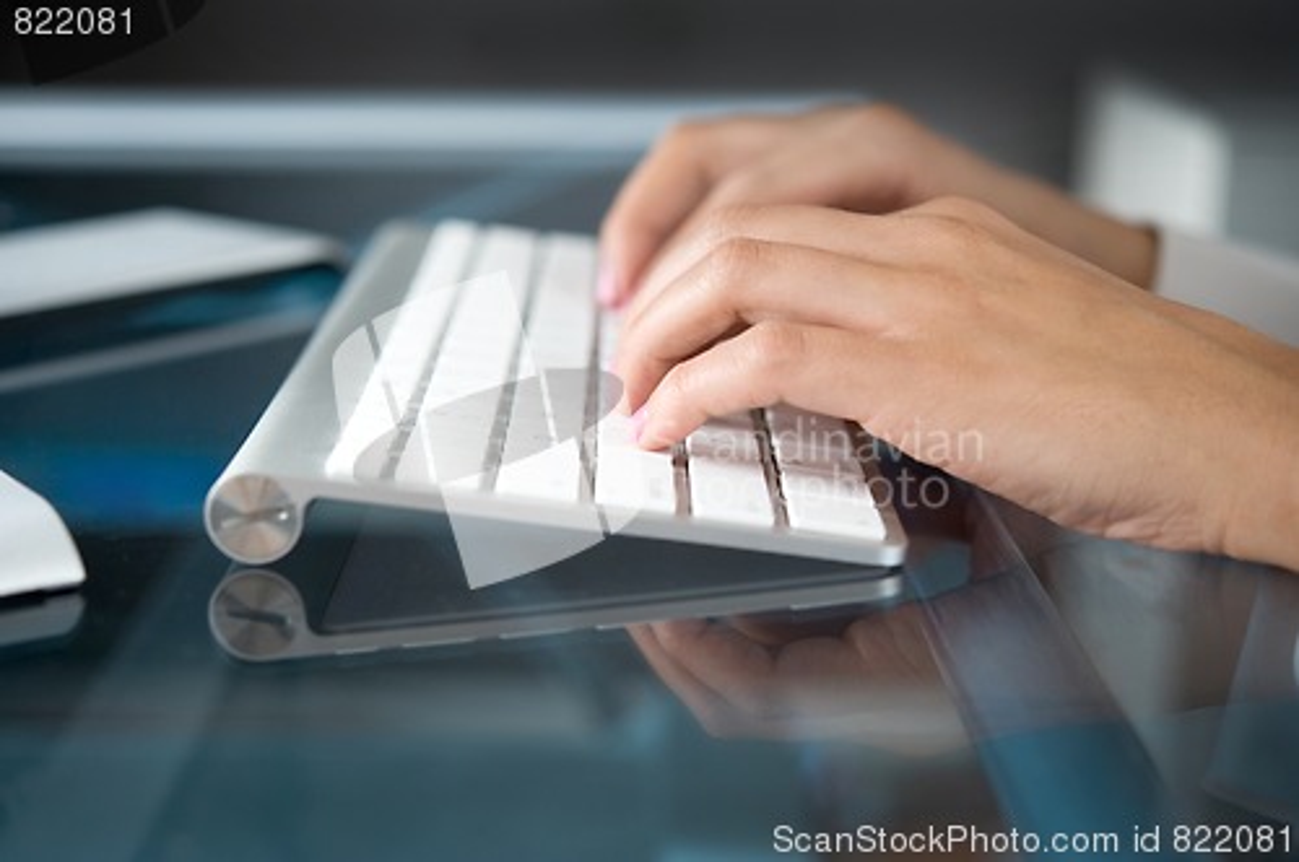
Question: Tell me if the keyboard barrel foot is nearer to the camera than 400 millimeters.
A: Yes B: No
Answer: B

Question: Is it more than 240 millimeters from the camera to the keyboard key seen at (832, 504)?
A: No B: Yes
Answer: B

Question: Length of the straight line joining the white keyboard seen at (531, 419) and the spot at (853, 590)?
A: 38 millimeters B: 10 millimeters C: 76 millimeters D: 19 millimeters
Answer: C

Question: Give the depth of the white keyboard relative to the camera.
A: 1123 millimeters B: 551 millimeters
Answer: B

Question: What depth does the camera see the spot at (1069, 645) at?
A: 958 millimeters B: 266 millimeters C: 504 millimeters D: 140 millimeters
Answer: C

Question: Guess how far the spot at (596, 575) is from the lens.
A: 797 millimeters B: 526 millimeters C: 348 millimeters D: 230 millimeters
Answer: B

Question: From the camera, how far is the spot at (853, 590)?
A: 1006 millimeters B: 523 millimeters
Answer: B

